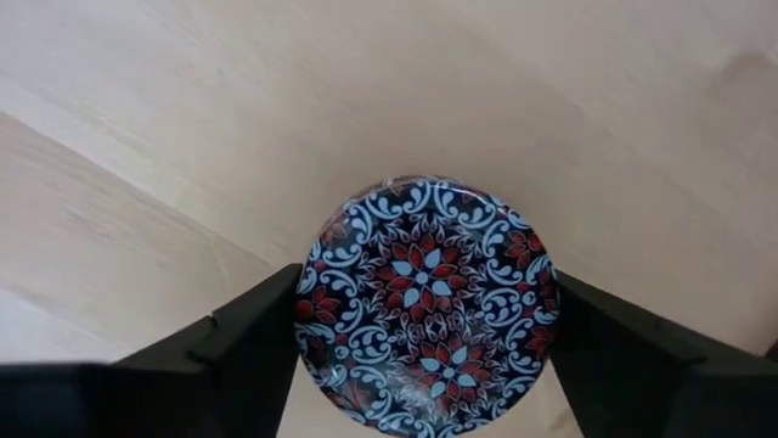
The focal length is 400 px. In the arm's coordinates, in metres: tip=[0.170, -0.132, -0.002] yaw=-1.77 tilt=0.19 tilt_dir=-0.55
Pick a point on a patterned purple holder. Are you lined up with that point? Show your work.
Patterned purple holder: pixel (423, 303)
Going straight down, the gripper lands at: (425, 284)
Error right in the picture ≈ -0.004 m
Error up in the picture ≈ 0.003 m
Picture right, in the arm's axes = (cos(yaw), sin(yaw)) = (cos(-1.77), sin(-1.77)) = (-0.198, -0.980)
Picture up, in the arm's axes = (-sin(yaw), cos(yaw)) = (0.980, -0.198)
Move = error right * picture right + error up * picture up = -0.004 * (-0.198, -0.980) + 0.003 * (0.980, -0.198) = (0.004, 0.003) m
New position = tip + move = (0.170, -0.132) + (0.004, 0.003) = (0.174, -0.129) m
Length of the move = sqrt(0.004^2 + 0.003^2) = 0.005 m
Lined up (within 0.02 m)? 0.005 < 0.02, so yes
